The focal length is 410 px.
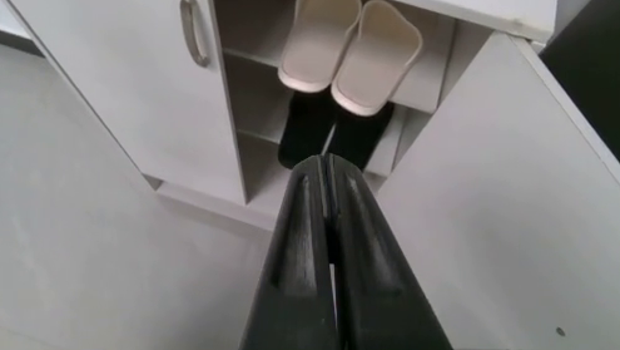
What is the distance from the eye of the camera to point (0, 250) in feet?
3.262

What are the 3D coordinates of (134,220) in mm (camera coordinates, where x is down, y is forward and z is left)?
(117, 1041, 459)

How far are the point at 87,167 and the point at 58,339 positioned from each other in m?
0.443

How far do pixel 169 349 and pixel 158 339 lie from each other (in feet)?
0.119

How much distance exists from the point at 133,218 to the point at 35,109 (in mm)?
449

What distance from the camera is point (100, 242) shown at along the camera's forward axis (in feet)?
3.336

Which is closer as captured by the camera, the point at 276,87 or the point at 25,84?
the point at 276,87

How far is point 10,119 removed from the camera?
3.719 feet

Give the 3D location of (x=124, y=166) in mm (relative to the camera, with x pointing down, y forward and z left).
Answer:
(-24, 1104, 512)

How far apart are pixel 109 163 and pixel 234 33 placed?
69.6cm

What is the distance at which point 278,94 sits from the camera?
32.44 inches

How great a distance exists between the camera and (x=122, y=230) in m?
1.033

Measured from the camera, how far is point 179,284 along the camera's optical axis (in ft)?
3.248

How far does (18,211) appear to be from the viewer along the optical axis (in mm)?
1037

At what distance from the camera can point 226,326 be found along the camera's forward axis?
3.149 ft
